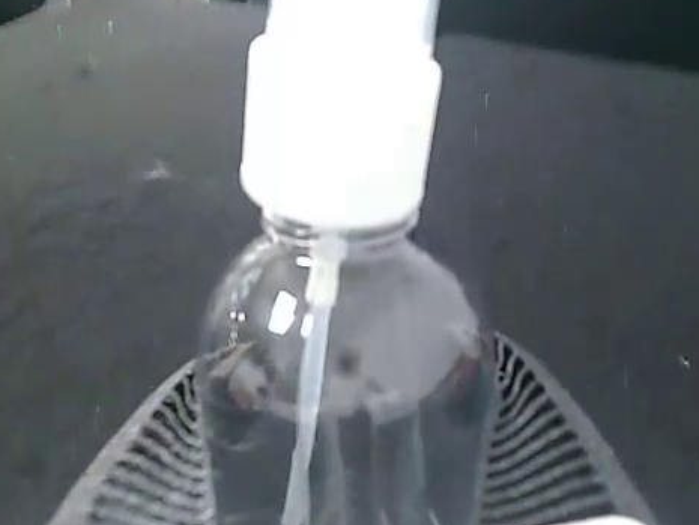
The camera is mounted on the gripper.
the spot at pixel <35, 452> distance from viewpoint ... 20.6 cm
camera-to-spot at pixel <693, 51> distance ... 58.8 cm
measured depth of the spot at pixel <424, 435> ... 8.5 cm
